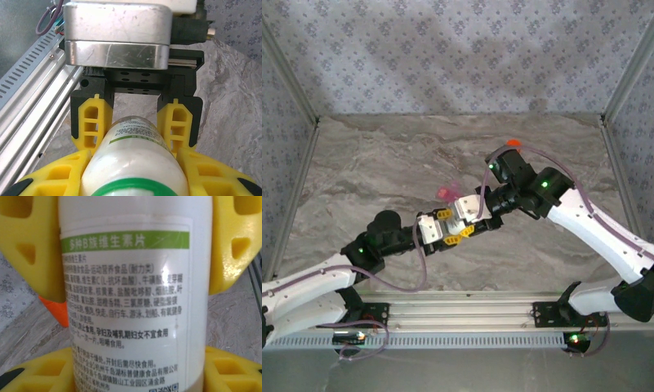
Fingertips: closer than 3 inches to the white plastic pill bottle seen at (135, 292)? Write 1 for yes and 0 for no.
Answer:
1
